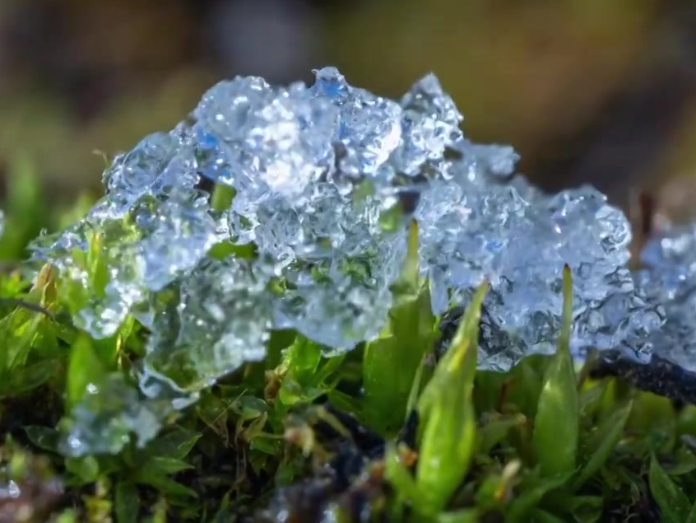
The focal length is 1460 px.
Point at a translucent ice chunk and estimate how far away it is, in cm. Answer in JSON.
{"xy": [340, 233], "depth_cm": 5.2}
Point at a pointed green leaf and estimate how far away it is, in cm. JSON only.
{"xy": [450, 415], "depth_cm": 4.7}
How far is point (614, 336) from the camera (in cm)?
5.5
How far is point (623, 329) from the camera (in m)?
0.055
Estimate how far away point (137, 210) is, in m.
0.052
